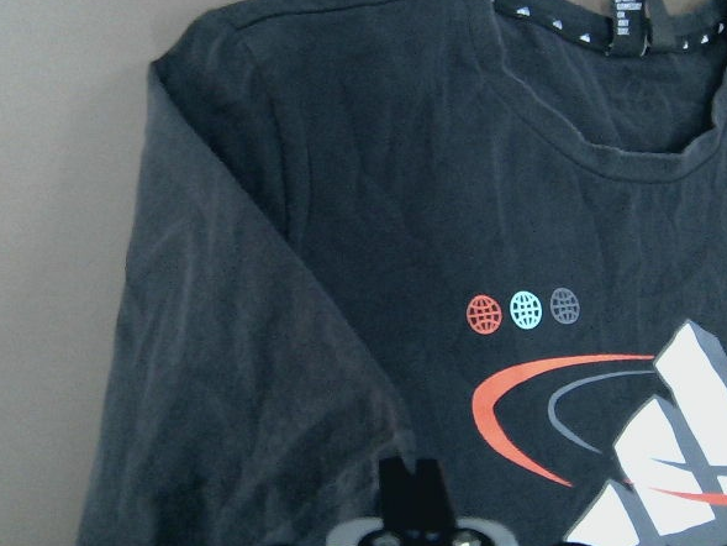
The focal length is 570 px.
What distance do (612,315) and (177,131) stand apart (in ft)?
0.770

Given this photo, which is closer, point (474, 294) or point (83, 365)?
point (83, 365)

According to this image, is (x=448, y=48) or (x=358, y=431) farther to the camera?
(x=448, y=48)

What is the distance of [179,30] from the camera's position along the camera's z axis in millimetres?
254

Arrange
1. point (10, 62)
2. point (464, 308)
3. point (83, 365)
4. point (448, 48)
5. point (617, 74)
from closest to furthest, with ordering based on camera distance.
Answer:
point (83, 365) → point (10, 62) → point (464, 308) → point (448, 48) → point (617, 74)

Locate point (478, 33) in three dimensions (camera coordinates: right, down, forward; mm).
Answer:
(63, -130, 316)

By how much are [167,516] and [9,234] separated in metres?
0.116

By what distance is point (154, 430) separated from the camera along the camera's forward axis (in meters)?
0.199

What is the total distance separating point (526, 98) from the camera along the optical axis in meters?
0.318

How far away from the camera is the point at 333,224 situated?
0.269m

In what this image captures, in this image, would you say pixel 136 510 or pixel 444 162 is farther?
pixel 444 162

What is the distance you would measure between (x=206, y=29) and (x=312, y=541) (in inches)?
8.49

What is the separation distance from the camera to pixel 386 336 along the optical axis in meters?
0.265

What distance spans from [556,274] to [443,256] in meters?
0.064

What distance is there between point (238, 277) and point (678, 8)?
0.369m

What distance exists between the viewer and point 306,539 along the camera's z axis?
17.4cm

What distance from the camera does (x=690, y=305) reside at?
321 millimetres

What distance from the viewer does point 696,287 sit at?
32.5 centimetres

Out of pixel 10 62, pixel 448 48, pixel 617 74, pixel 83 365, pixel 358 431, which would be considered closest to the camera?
pixel 358 431

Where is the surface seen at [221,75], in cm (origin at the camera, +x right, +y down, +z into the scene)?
(-6.3, -8.7, 25.7)

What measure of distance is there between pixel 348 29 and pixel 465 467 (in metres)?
0.219

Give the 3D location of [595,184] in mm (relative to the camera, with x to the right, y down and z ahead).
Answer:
(129, -49, 321)

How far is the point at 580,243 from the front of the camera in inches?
12.16
